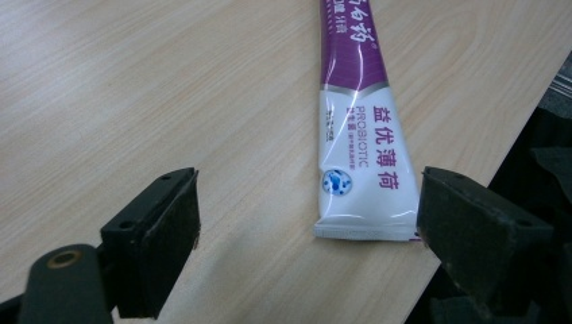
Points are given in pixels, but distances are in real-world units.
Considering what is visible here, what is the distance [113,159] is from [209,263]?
0.070 metres

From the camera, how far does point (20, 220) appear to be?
0.125 meters

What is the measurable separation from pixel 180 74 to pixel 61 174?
78 millimetres

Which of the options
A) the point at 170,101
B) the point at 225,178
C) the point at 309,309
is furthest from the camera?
the point at 170,101

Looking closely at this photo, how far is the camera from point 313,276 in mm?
117

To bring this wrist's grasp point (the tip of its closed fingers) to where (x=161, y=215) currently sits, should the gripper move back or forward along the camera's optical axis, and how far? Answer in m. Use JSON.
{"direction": "back", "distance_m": 0.044}

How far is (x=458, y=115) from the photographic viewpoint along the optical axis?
15.7 centimetres

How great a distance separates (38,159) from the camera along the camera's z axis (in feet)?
0.457

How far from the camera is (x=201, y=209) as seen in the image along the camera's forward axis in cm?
12.9

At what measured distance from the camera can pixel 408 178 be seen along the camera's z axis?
128 mm

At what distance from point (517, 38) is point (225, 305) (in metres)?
0.231

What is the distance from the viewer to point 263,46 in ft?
0.588

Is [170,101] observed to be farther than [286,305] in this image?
Yes

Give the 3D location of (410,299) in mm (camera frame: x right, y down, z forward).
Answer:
(49, 54, 114)

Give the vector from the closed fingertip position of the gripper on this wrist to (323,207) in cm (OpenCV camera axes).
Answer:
(0.6, 1.2, 1.3)

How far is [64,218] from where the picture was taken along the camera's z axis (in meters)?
0.126

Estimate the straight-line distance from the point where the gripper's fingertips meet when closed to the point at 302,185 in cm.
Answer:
2.3

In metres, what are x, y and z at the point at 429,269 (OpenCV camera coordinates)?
(0.059, 0.044, 0.120)

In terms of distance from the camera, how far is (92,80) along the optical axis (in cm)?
16.4

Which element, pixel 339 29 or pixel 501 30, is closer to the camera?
pixel 339 29

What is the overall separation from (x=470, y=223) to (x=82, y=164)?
0.518 feet

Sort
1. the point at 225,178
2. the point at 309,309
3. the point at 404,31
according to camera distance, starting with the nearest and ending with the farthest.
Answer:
the point at 309,309, the point at 225,178, the point at 404,31

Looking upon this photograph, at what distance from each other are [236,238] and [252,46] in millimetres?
117

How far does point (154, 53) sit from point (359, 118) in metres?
0.128

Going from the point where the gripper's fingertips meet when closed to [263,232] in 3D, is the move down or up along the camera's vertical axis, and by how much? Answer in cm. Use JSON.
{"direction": "down", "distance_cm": 2.3}

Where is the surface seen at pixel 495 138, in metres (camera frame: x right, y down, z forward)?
(0.109, -0.012, 0.151)

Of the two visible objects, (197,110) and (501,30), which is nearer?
(197,110)
